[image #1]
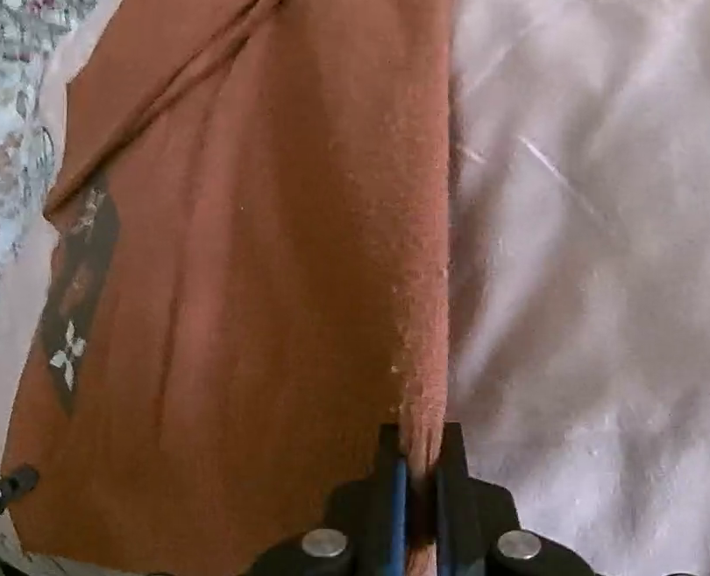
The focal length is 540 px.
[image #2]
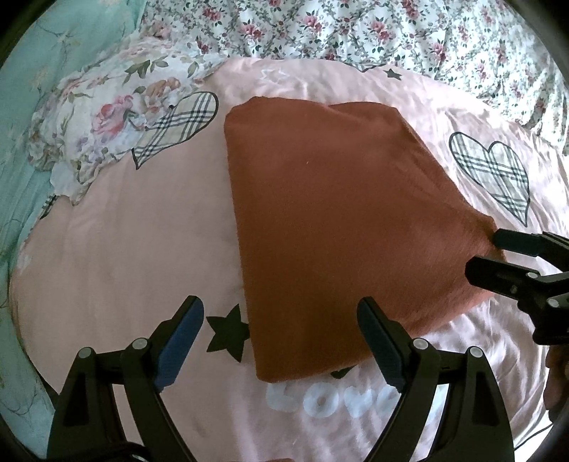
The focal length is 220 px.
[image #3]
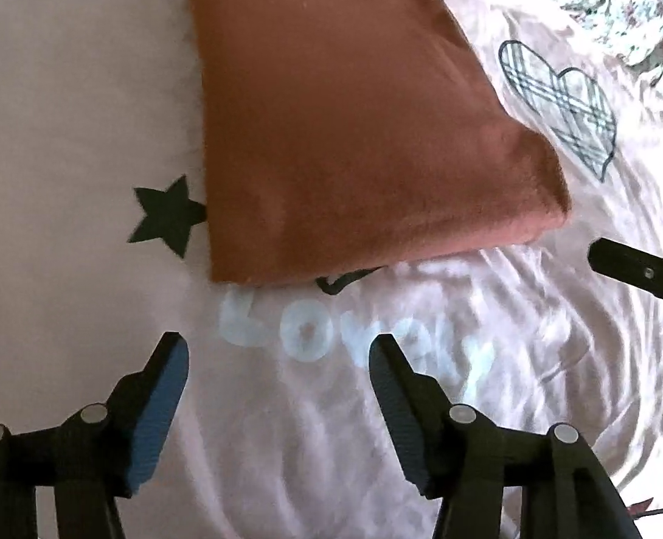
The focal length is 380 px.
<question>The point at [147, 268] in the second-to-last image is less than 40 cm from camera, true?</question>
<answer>yes</answer>
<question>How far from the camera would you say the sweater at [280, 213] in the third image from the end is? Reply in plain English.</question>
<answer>From where the picture was taken, the sweater at [280, 213] in the third image from the end is about 23.5 cm away.</answer>
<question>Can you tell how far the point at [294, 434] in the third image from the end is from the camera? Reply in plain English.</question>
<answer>Looking through the camera, the point at [294, 434] in the third image from the end is about 19.1 cm away.</answer>
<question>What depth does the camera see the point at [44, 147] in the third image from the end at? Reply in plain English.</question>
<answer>The point at [44, 147] in the third image from the end is at a depth of 65.6 cm.</answer>
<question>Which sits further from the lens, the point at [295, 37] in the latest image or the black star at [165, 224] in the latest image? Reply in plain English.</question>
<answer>Comparing the point at [295, 37] in the latest image and the black star at [165, 224] in the latest image, the more distant object is the point at [295, 37] in the latest image.</answer>
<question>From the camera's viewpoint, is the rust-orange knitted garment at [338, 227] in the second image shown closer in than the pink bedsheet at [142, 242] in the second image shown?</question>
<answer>yes</answer>
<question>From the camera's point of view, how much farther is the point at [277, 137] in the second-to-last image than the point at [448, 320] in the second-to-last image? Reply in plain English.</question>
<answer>The difference in camera distance, the point at [277, 137] in the second-to-last image minus the point at [448, 320] in the second-to-last image, is 9.6 cm.</answer>
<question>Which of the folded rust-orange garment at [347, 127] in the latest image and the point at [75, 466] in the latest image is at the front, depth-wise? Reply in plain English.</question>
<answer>Comparing the folded rust-orange garment at [347, 127] in the latest image and the point at [75, 466] in the latest image, the smaller distance from the camera belongs to the point at [75, 466] in the latest image.</answer>
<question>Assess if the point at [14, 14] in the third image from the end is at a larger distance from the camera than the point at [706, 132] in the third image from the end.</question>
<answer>yes</answer>
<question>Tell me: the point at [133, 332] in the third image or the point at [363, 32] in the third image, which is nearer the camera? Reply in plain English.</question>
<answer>Between the point at [133, 332] in the third image and the point at [363, 32] in the third image, the one more in the foreground is the point at [133, 332] in the third image.</answer>
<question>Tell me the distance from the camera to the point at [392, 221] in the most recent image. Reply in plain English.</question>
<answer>The distance from the camera to the point at [392, 221] in the most recent image is 19.3 cm.</answer>
